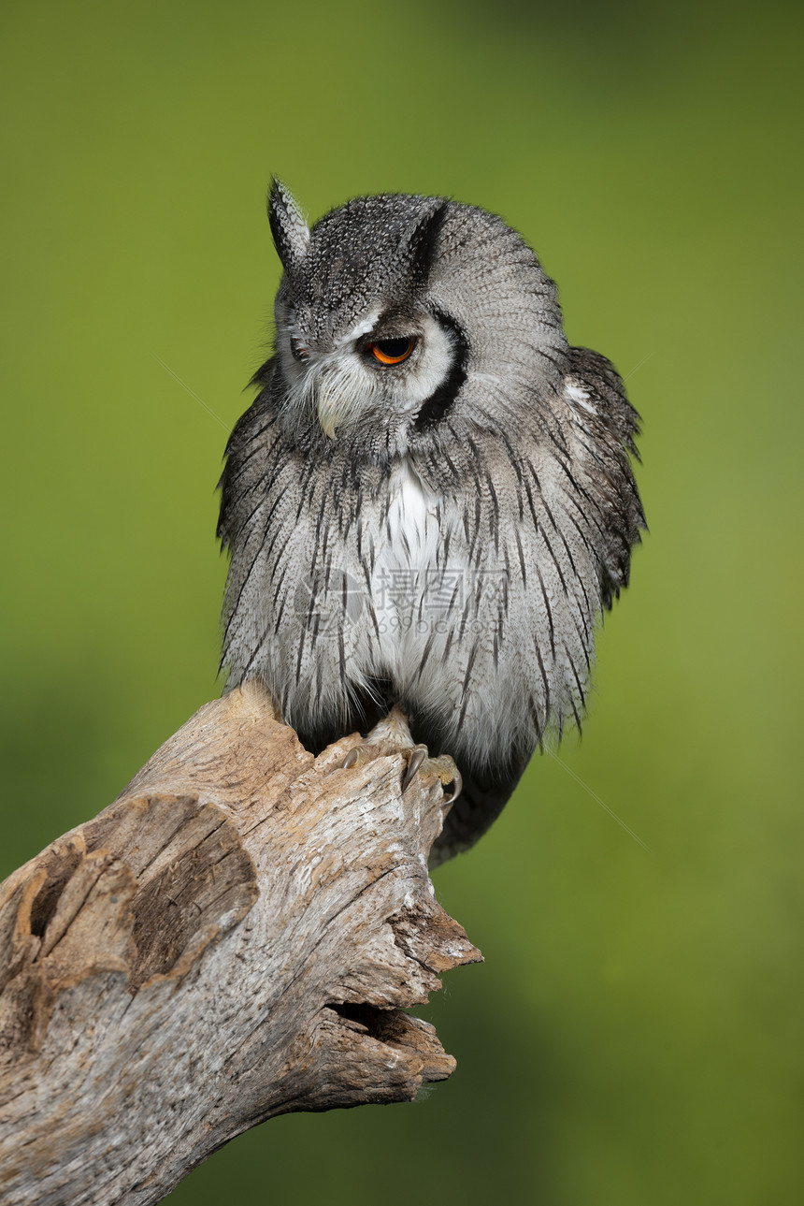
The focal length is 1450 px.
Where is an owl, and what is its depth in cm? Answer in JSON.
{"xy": [425, 499], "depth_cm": 41.7}
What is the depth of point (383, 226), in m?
0.389
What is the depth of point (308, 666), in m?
0.436
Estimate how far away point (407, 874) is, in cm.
37.8
